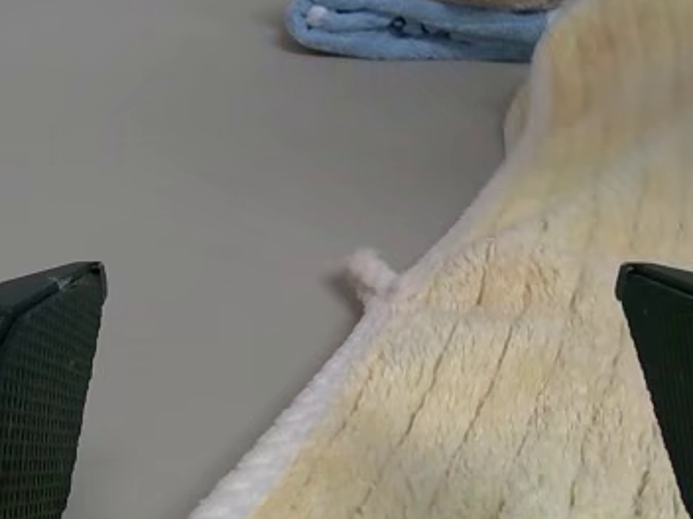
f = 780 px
<question>does the point at [575, 423] exceed 25 cm in distance from the camera</question>
<answer>No</answer>
<question>does the point at [652, 65] exceed 20 cm in distance from the camera</question>
<answer>Yes</answer>
<question>does the point at [542, 146] exceed 50 cm in distance from the camera</question>
<answer>No</answer>
<question>does the point at [290, 388] exceed 10 cm in distance from the camera</question>
<answer>Yes</answer>
<question>does the point at [378, 221] exceed 50 cm in distance from the camera</question>
<answer>No</answer>
<question>does the point at [16, 427] exceed 10 cm in distance from the camera</question>
<answer>No</answer>
<question>How far is it from the point at [652, 65] over to the point at [290, 388]?</question>
<answer>21.0 cm</answer>
<question>Distance from the point at [542, 146] to the point at [400, 140]?</question>
<answer>7.2 cm</answer>
